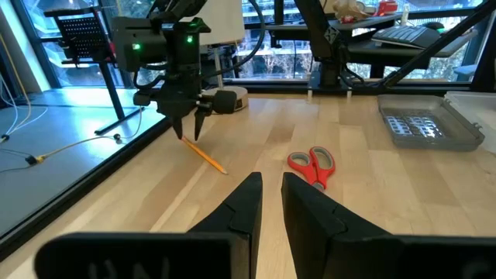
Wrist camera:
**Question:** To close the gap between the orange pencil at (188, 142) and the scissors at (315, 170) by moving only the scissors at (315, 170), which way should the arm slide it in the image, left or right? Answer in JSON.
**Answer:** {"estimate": "left"}

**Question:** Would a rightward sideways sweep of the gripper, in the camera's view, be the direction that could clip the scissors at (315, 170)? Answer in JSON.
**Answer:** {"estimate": "yes"}

